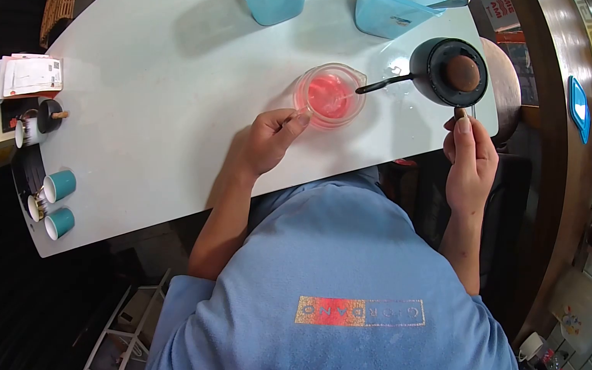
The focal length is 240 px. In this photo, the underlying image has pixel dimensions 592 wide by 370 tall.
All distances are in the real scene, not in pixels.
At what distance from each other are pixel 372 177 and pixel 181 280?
0.51 meters

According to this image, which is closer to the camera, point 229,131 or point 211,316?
point 211,316

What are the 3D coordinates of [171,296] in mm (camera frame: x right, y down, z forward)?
(-179, 157, 277)

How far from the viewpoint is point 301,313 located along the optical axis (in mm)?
164

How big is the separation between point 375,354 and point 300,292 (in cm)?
8.1

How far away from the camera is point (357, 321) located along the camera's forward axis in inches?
6.03

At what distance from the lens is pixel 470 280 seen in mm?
255

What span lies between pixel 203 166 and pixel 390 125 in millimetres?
329

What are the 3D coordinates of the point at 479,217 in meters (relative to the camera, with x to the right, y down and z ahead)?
(0.218, 0.035, 0.218)

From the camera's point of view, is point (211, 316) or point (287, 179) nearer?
point (211, 316)

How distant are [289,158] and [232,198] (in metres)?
0.12

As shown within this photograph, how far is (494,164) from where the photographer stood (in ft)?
0.62

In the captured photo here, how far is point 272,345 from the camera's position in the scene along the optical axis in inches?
5.60

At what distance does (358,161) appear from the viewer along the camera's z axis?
388 millimetres

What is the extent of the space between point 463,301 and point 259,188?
35.3cm

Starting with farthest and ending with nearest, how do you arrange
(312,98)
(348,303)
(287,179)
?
(287,179)
(312,98)
(348,303)

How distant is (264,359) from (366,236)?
0.17m

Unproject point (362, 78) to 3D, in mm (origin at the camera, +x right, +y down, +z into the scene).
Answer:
(85, -139, 276)

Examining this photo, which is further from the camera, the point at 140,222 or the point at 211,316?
the point at 140,222

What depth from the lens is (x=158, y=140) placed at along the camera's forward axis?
0.37m

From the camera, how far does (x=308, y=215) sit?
0.986 feet

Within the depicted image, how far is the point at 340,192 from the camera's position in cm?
33.9

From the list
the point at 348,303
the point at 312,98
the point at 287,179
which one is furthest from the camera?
the point at 287,179
